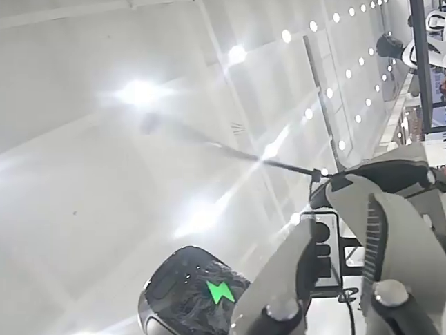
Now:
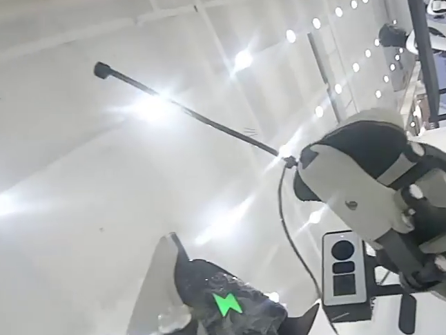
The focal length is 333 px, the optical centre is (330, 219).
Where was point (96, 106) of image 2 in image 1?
[83, 88]
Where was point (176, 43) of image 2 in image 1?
[171, 31]
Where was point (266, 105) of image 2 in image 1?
[257, 102]
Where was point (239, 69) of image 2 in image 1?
[233, 64]
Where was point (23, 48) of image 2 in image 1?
[11, 20]
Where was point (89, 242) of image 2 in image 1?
[63, 225]
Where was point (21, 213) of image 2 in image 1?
out of view
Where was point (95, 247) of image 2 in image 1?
[69, 232]
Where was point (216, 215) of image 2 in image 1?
[197, 208]
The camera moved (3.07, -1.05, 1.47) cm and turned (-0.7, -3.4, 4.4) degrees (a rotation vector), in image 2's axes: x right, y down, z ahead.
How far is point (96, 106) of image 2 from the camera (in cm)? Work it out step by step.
Same point in image 1: (83, 88)
Lens distortion: too large to triangulate
Estimated depth ≈ 425.2 cm
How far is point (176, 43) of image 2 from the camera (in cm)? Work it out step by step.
Same point in image 1: (171, 31)
Lens distortion: too large to triangulate
Estimated depth ≈ 510.1 cm
